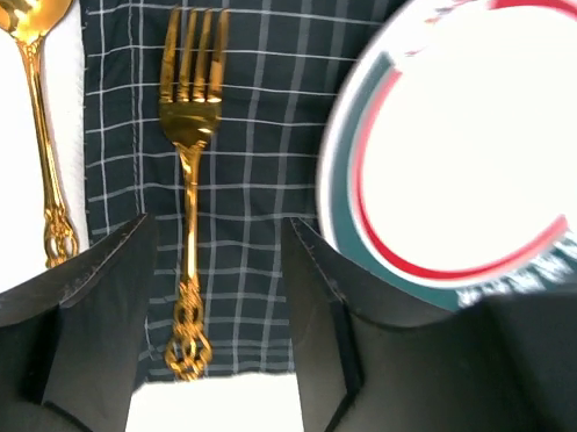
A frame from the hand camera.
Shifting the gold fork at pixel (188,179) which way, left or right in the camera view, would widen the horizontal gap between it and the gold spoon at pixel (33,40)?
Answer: right
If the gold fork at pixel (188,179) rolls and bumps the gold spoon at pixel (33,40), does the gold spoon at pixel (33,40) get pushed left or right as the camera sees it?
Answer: left
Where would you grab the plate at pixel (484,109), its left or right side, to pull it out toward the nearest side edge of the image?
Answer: right
